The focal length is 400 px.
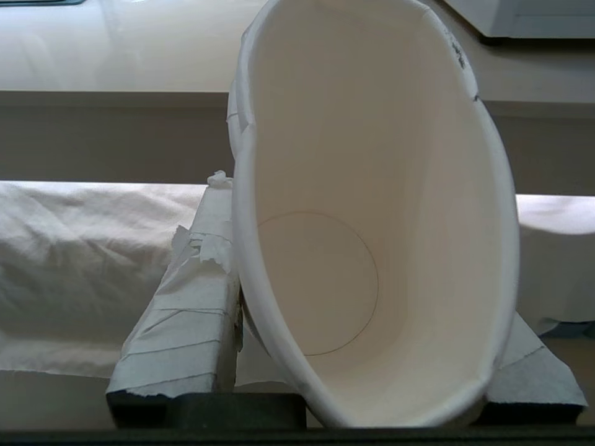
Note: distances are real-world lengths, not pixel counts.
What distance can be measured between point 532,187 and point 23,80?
499 mm

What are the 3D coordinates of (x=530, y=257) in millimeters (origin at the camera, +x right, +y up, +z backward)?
(355, -52, -623)

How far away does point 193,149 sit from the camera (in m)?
0.387

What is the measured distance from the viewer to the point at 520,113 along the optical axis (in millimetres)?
352

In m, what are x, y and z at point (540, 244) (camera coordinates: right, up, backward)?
(0.365, -0.033, -0.614)

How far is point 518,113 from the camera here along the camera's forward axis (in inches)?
13.89

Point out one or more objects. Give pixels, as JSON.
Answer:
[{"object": "cup", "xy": [370, 216]}]

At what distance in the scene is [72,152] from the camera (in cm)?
39.3

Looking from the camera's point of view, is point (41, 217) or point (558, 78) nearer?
point (558, 78)

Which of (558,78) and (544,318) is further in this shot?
(544,318)

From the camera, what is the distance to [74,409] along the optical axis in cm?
81.7

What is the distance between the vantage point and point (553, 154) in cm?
38.1

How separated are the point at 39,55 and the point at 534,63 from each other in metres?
0.504

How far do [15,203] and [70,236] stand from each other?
0.431 ft

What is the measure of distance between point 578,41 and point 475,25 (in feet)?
0.378

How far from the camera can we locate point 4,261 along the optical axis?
67.8cm

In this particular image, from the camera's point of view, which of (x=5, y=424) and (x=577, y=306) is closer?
(x=577, y=306)

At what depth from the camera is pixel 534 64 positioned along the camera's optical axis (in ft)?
1.328
